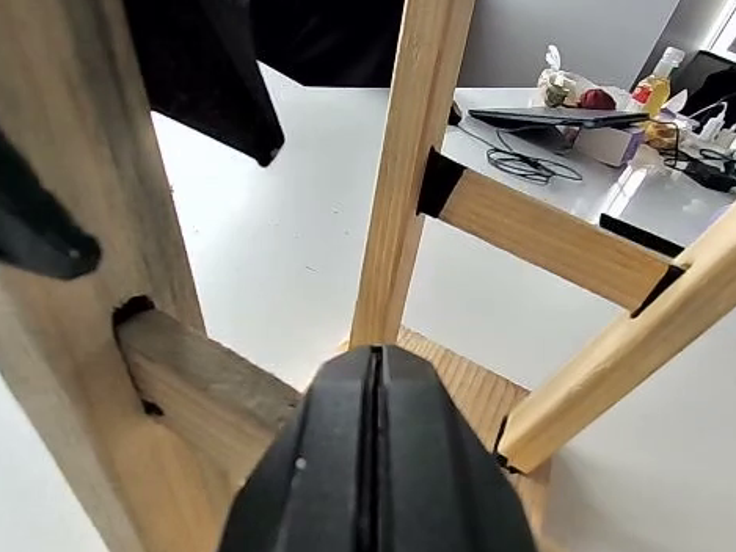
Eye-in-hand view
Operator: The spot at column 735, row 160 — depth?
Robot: approx. 110.7 cm
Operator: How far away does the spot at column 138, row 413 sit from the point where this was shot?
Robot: approx. 11.6 cm
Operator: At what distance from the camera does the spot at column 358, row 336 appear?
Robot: approx. 27.0 cm
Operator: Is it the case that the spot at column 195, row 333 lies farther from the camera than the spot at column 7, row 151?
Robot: yes
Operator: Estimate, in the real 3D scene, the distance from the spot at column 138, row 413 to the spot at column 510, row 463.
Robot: approx. 20.2 cm
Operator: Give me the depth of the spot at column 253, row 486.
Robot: approx. 6.5 cm
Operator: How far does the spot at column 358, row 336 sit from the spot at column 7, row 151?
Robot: approx. 20.8 cm
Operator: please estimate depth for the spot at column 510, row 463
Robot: approx. 25.0 cm
